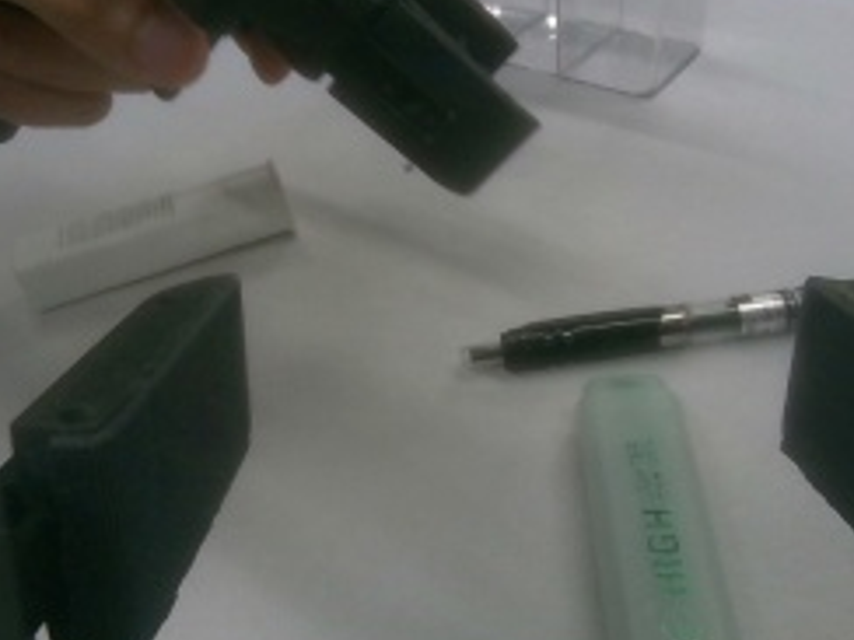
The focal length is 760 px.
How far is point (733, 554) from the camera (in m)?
0.167
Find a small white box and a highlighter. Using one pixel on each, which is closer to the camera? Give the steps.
Small white box: at (152, 229), depth ≈ 24.6 cm
Highlighter: at (652, 536), depth ≈ 15.5 cm
Depths: 15.5 < 24.6
Closer: highlighter
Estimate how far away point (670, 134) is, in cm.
30.0
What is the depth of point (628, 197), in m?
0.271
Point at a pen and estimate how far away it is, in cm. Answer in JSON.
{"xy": [736, 316], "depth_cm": 21.4}
